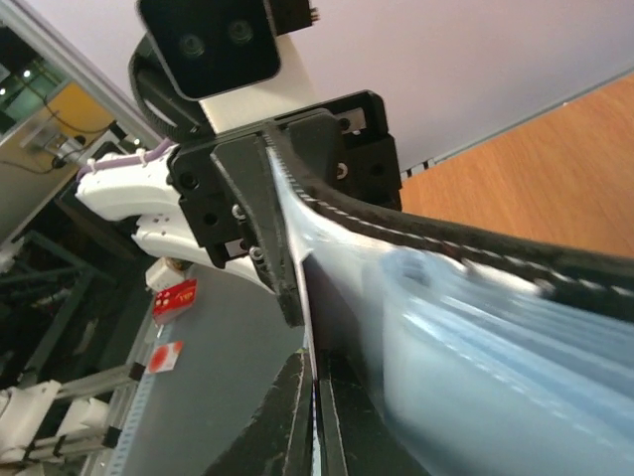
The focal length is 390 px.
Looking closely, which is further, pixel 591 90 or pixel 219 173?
pixel 591 90

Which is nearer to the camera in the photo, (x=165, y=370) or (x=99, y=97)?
(x=99, y=97)

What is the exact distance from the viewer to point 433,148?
0.663 meters

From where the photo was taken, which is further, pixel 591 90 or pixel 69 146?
pixel 69 146

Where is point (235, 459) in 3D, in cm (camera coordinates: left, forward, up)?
(1.1, 5.3, -3.0)

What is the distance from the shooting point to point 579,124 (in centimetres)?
48.2

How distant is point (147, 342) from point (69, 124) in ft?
1.495

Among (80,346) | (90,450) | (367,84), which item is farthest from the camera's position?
(80,346)

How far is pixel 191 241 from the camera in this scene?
42.8 cm

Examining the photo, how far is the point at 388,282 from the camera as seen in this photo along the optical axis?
0.060 metres

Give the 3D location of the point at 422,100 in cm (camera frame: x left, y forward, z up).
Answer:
(-16.4, 60.4, 21.3)

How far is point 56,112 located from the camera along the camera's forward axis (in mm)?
733

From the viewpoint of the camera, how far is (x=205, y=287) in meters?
0.782

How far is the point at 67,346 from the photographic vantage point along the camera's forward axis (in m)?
3.203

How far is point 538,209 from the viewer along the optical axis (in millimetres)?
447

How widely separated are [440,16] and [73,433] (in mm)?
909

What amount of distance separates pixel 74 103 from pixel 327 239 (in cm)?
84.3

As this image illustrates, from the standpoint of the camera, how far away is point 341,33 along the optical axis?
53.8cm

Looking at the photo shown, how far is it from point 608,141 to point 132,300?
10.690ft

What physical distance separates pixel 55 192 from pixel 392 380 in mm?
937

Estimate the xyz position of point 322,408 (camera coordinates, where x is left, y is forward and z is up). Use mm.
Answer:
(-1, 68, -30)

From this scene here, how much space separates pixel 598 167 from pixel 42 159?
91.6 cm

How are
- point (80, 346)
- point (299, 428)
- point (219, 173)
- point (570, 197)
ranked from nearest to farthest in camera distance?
1. point (299, 428)
2. point (219, 173)
3. point (570, 197)
4. point (80, 346)
